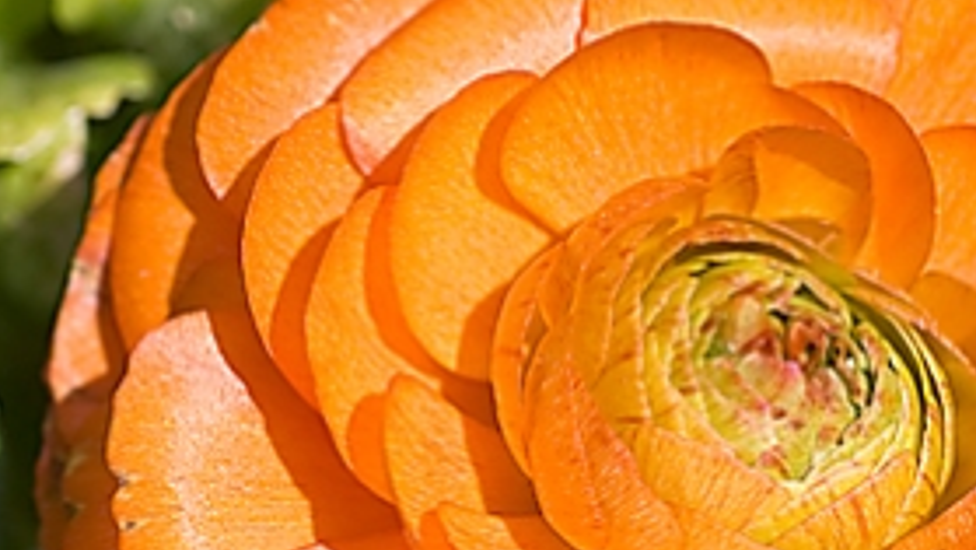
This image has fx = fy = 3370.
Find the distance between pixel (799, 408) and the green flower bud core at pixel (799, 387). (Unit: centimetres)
0.1 centimetres.
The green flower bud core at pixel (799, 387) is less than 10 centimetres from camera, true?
No.
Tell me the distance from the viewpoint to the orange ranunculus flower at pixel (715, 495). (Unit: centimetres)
17.6 centimetres.
